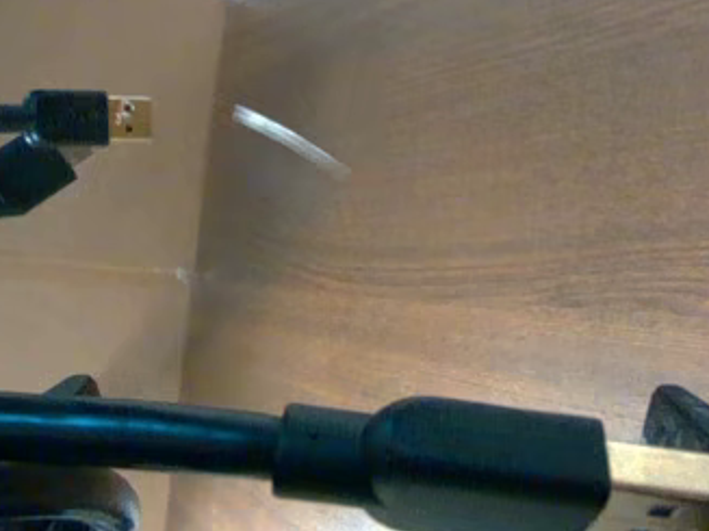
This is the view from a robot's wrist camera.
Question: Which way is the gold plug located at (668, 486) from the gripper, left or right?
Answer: Right

